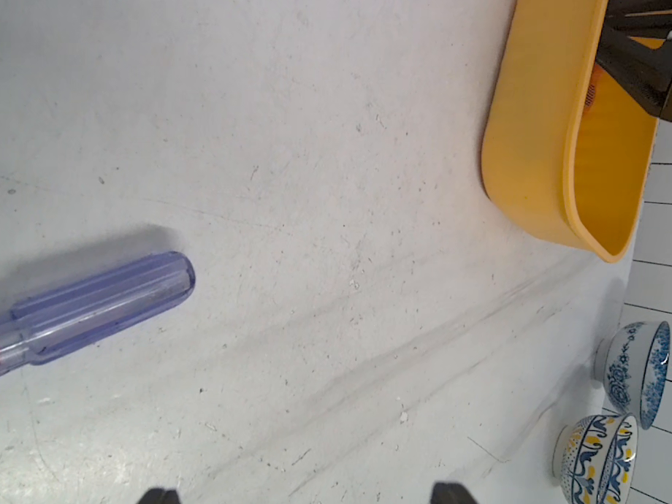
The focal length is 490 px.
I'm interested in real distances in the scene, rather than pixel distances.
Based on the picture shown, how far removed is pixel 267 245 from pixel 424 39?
0.157 metres

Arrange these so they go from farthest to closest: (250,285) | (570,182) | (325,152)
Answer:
1. (570,182)
2. (325,152)
3. (250,285)

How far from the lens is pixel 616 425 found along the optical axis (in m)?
0.545

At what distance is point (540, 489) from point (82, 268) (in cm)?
55.4

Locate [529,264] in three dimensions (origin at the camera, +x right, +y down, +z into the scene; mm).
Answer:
(167, 9, 456)

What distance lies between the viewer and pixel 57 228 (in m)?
0.155

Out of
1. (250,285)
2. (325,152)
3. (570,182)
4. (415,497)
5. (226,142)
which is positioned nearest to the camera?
(226,142)

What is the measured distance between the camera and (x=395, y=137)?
0.285 meters

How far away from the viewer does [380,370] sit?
30.8cm

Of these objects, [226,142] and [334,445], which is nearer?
[226,142]

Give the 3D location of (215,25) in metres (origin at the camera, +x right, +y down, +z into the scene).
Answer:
(-0.048, -0.085, 0.187)

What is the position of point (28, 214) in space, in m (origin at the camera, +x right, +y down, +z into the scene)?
(-0.099, -0.011, 0.147)

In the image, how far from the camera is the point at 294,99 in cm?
22.4

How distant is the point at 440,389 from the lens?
367 millimetres

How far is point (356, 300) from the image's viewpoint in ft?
0.917

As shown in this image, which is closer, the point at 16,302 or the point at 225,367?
the point at 16,302

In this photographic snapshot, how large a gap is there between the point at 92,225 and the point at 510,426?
42.8 centimetres

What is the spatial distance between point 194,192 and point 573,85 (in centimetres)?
23.4

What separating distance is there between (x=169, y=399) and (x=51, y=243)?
0.256 ft

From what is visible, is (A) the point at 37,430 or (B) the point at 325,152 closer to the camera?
(A) the point at 37,430

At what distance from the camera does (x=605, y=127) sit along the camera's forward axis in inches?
17.32

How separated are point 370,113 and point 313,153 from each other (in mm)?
47

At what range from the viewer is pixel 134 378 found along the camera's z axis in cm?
18.5
